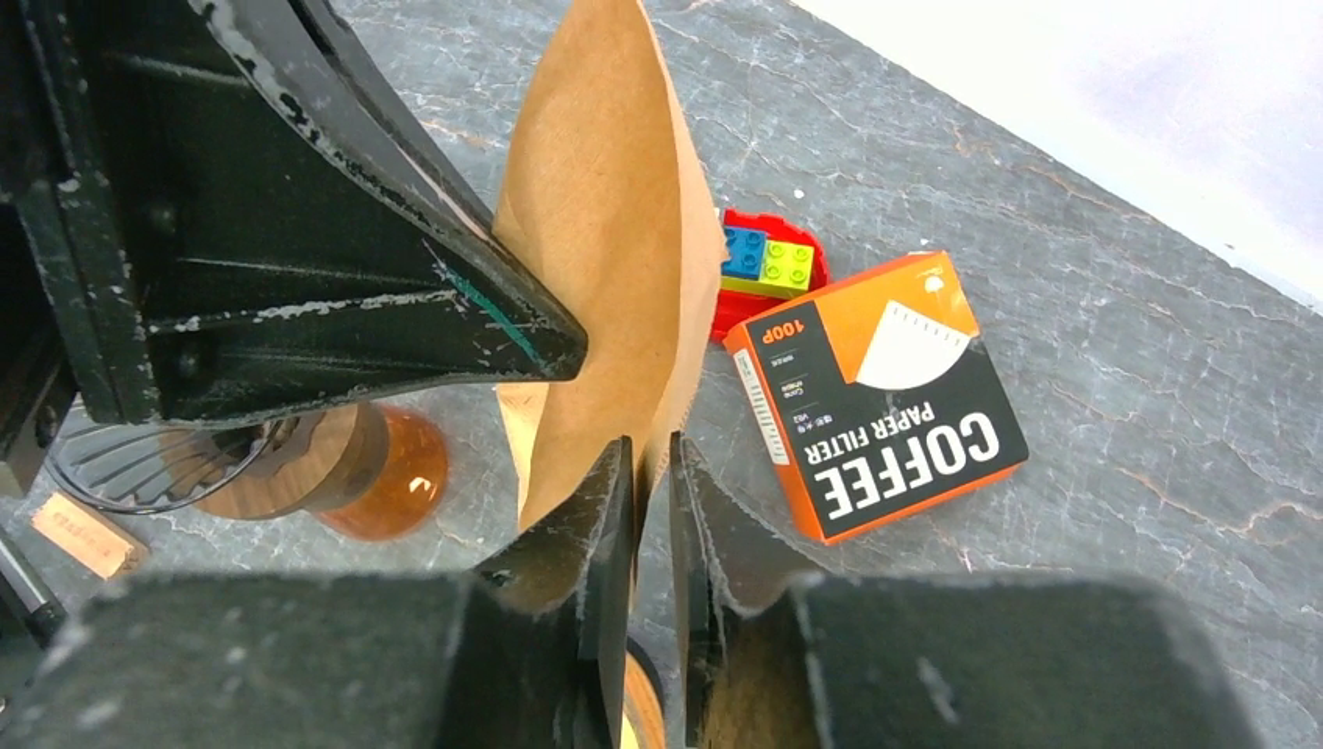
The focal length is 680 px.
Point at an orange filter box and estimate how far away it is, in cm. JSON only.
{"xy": [883, 414], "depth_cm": 38.5}
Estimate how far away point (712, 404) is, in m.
0.460
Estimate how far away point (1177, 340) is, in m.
0.459
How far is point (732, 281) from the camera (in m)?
0.441
